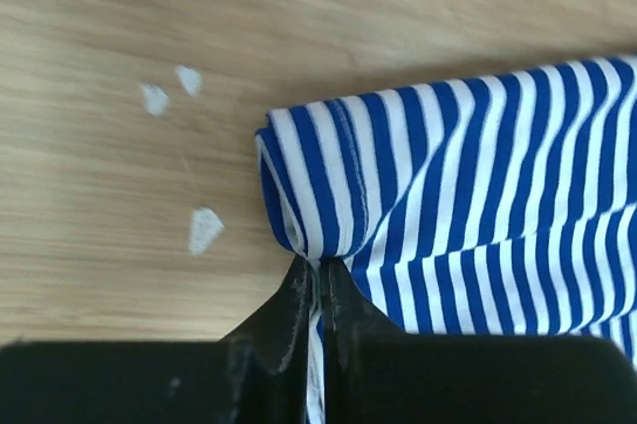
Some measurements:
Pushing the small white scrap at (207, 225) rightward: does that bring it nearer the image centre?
Yes
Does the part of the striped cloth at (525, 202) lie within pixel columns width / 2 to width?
Yes
